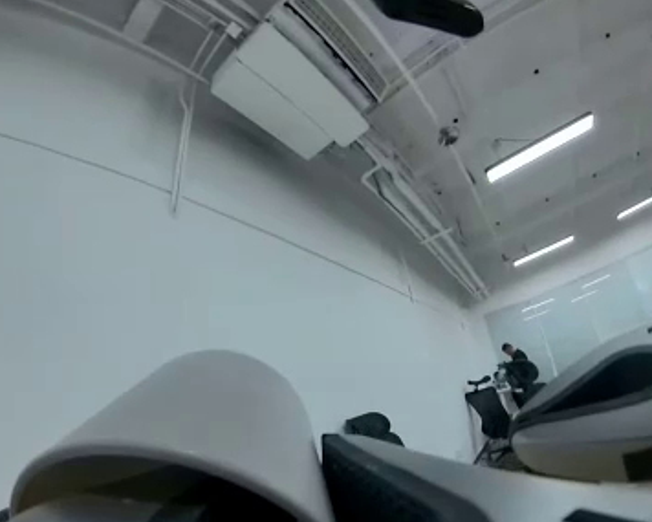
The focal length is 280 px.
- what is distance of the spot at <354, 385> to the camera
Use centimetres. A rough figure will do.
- From the lens, the spot at <354, 385> is about 158 centimetres away.
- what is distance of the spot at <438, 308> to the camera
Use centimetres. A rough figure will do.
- From the lens, the spot at <438, 308> is about 372 centimetres away.
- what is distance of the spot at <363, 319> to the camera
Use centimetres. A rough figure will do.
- From the lens, the spot at <363, 319> is about 200 centimetres away.
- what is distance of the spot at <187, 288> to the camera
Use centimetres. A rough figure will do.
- From the lens, the spot at <187, 288> is about 100 centimetres away.
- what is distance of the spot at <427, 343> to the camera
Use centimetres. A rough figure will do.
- From the lens, the spot at <427, 343> is about 288 centimetres away.
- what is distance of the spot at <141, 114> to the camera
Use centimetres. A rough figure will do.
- From the lens, the spot at <141, 114> is about 118 centimetres away.
